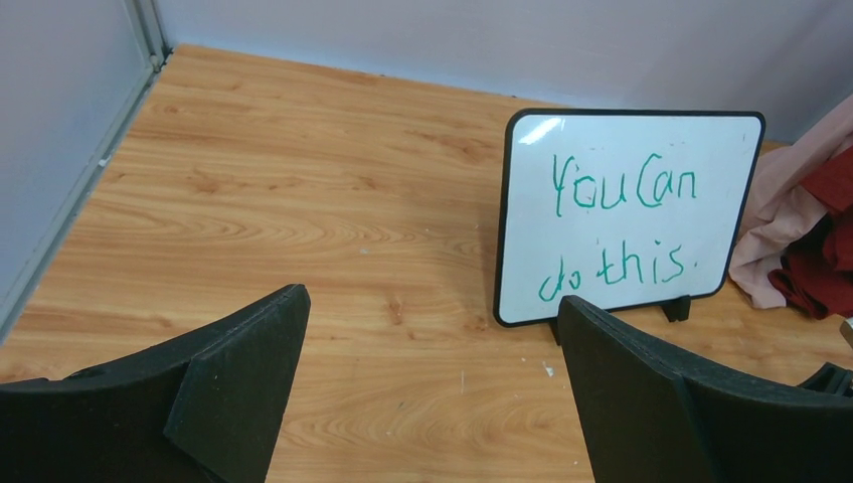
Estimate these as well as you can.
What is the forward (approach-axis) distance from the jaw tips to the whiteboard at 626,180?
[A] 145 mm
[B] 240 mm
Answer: [B] 240 mm
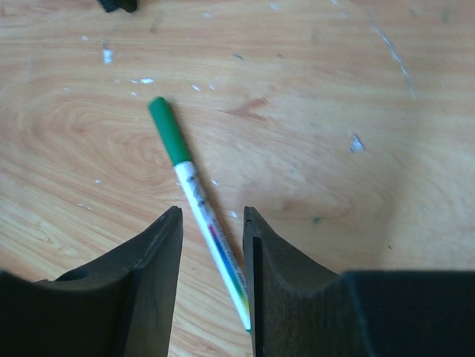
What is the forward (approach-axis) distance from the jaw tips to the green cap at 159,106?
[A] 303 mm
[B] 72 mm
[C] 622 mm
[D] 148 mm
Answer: [B] 72 mm
